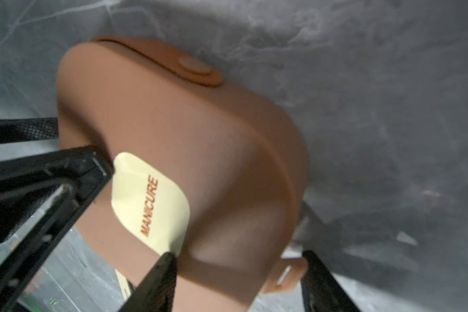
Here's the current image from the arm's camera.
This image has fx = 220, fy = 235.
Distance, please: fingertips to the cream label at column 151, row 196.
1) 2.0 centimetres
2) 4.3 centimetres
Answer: 2
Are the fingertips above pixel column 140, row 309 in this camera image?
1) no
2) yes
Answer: 2
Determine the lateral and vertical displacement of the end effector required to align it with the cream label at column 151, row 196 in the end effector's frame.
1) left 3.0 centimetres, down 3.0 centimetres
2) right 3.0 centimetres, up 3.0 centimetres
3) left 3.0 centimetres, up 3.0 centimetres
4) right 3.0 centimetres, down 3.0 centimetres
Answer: 3
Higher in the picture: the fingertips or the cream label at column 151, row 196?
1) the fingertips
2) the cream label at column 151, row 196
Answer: 2
